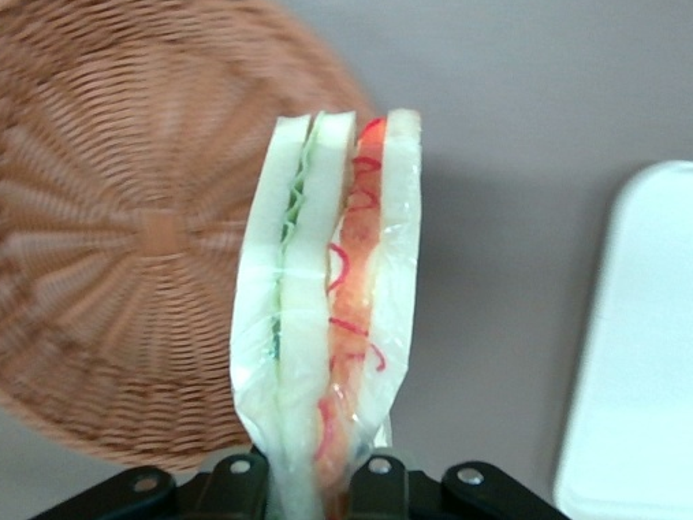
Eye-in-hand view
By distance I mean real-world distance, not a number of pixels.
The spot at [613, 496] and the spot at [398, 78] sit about thirty-three centimetres from each other.
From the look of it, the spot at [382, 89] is thirty-one centimetres from the camera.
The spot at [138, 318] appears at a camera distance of thirty-five centimetres.
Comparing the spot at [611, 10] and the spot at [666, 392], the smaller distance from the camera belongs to the spot at [611, 10].
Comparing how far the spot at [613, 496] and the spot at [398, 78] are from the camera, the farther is the spot at [613, 496].
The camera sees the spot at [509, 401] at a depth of thirty-six centimetres.
